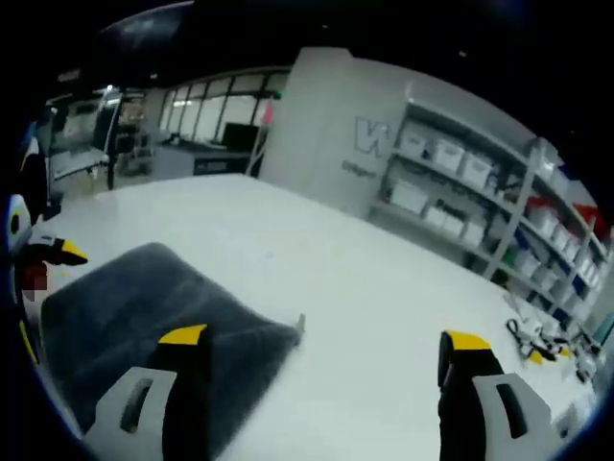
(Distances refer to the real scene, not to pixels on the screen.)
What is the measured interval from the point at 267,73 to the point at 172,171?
257.9 cm

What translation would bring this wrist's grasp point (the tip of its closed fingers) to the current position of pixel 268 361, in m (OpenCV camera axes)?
(-0.073, 0.090, 0.078)

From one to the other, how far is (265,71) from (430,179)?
3501 mm

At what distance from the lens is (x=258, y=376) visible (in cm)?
18.4

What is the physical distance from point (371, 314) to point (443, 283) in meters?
0.364

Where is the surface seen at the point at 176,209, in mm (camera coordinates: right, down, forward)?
(-431, -89, 494)

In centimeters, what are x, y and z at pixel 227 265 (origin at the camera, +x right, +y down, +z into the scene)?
(-17.9, 5.1, 36.4)

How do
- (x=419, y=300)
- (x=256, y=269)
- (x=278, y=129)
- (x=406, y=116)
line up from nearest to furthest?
(x=256, y=269)
(x=419, y=300)
(x=406, y=116)
(x=278, y=129)

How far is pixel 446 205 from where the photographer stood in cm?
212.1

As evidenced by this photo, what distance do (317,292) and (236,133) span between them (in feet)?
12.287

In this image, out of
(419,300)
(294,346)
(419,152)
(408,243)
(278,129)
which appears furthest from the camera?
(278,129)

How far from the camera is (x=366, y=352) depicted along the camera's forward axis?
0.882ft

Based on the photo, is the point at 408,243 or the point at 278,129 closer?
the point at 408,243

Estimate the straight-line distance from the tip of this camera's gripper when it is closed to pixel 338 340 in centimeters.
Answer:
18.3

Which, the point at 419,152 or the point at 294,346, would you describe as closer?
the point at 294,346

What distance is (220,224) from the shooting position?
0.503 metres

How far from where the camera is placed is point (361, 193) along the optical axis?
2466 mm

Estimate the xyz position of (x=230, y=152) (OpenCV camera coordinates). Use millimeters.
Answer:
(-1161, -1135, 2291)

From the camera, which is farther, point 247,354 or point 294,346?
point 294,346

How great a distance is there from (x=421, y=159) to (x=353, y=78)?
1.520 metres

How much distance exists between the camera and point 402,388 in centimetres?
21.5

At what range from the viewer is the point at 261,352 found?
210mm

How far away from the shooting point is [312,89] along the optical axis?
2254 millimetres

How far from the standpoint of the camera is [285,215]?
69.8cm

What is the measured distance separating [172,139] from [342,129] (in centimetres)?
232.4

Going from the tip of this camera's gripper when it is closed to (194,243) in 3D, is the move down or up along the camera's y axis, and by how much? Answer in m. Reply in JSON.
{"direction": "up", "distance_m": 0.047}

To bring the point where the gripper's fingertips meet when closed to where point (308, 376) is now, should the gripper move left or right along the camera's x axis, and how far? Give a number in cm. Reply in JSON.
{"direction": "left", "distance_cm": 2.6}
